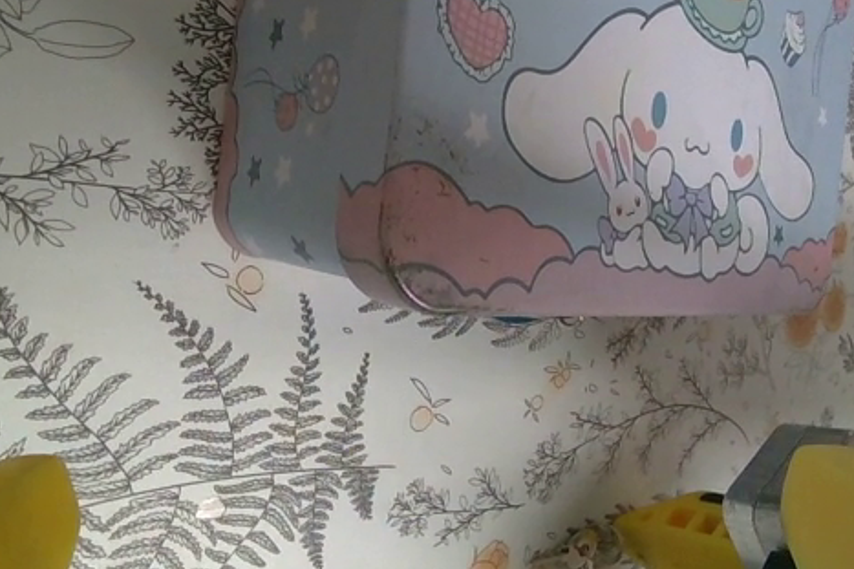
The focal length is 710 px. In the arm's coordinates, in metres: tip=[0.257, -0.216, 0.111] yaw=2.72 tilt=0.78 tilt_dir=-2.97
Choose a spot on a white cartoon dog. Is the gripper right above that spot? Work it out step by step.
White cartoon dog: at (697, 107)
Going straight down, the gripper lands at: (164, 354)
Error right in the picture ≈ 0.100 m
Error up in the picture ≈ 0.057 m
Picture right, in the arm's axes = (cos(yaw), sin(yaw)) = (cos(2.72), sin(2.72)) = (-0.912, 0.409)
Picture up, in the arm's axes = (-sin(yaw), cos(yaw)) = (-0.409, -0.912)
Move = error right * picture right + error up * picture up = 0.100 * (-0.912, 0.409) + 0.057 * (-0.409, -0.912) = (-0.115, -0.011) m
Goal = tip + move = (0.257, -0.216) + (-0.115, -0.011) = (0.142, -0.227) m
Length of the move = sqrt((-0.115)^2 + (-0.011)^2) = 0.116 m
Lined up (within 0.02 m)? 0.116 >= 0.02, so no
